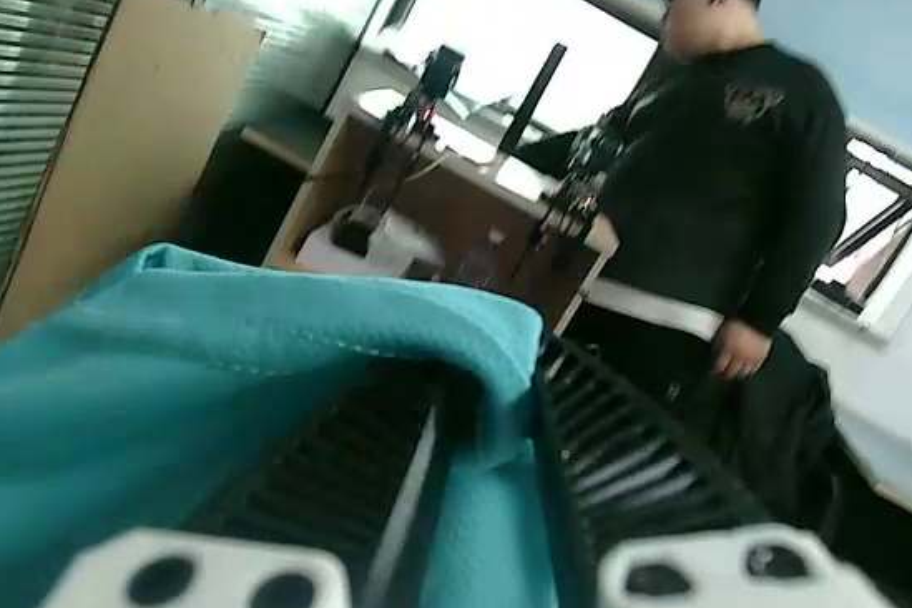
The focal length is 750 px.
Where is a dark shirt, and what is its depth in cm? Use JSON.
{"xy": [721, 198], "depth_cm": 141.1}
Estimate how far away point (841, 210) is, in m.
1.371
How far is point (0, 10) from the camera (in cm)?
116.1
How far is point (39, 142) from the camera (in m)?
1.349
